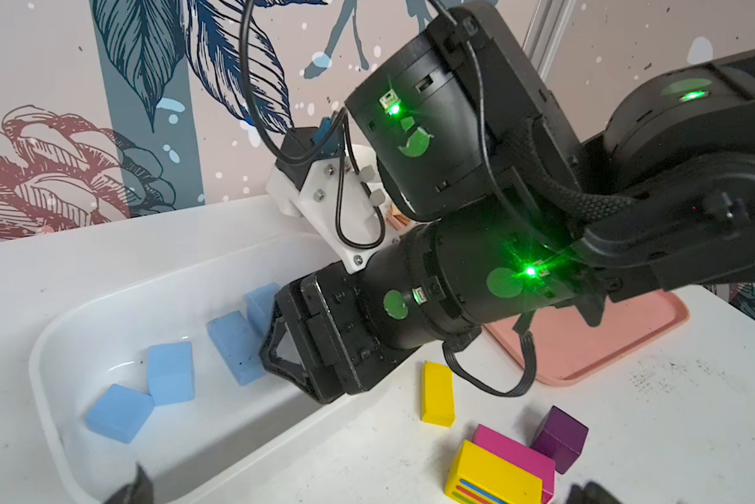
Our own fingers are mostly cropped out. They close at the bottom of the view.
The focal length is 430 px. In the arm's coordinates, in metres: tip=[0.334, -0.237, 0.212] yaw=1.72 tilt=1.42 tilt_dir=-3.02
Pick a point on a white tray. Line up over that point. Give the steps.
White tray: at (209, 443)
Going straight down, the gripper lands: below the image
Offset right in the image ≈ -0.075 m
Offset up in the image ≈ 0.128 m
Image right, in the arm's axes = (cos(yaw), sin(yaw)) = (cos(1.72), sin(1.72)) = (-0.149, 0.989)
Image up, in the arm's axes = (-sin(yaw), cos(yaw)) = (-0.989, -0.149)
Move = offset right × image right + offset up × image up = -0.075 × (-0.149, 0.989) + 0.128 × (-0.989, -0.149) = (-0.115, -0.093) m
Goal = tip + move = (0.334, -0.237) + (-0.115, -0.093) = (0.219, -0.330) m
Distance to move = √((-0.115)² + (-0.093)²) = 0.148 m
Lined up before the move (within 0.02 m)? 0.148 ≥ 0.02, so no
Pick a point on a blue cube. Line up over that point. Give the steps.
Blue cube: at (116, 417)
Going straight down, the gripper lands: below the image
Offset right in the image ≈ -0.138 m
Offset up in the image ≈ 0.131 m
Image right, in the arm's axes = (cos(yaw), sin(yaw)) = (cos(1.72), sin(1.72)) = (-0.149, 0.989)
Image up, in the arm's axes = (-sin(yaw), cos(yaw)) = (-0.989, -0.149)
Move = offset right × image right + offset up × image up = -0.138 × (-0.149, 0.989) + 0.131 × (-0.989, -0.149) = (-0.109, -0.156) m
Goal = tip + move = (0.334, -0.237) + (-0.109, -0.156) = (0.225, -0.393) m
Distance to move = √((-0.109)² + (-0.156)²) = 0.190 m
Lined up before the move (within 0.02 m)? 0.190 ≥ 0.02, so no
